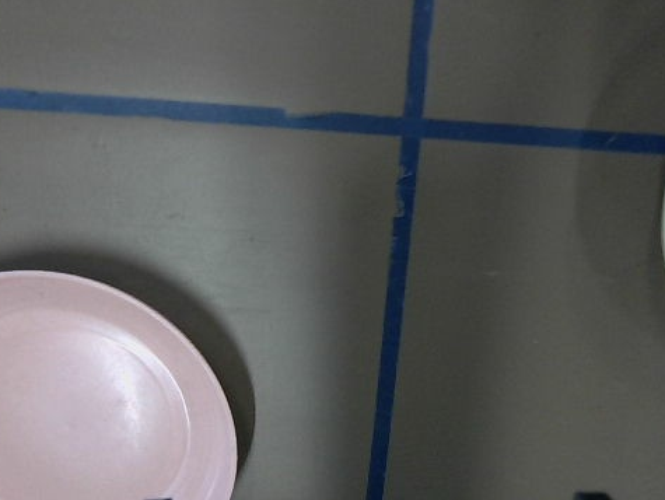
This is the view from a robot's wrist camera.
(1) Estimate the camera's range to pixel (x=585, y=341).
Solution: 359 mm.
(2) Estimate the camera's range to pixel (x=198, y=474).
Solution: 369 mm.
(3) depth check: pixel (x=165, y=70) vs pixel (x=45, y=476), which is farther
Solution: Pixel (x=45, y=476).
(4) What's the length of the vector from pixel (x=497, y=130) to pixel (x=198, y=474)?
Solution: 251 mm.
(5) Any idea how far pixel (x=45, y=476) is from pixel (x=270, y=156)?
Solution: 232 mm.
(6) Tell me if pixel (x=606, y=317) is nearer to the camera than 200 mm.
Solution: Nope.
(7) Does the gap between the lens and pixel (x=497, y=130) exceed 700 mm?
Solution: Nope.
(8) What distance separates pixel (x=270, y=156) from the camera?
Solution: 334 mm.
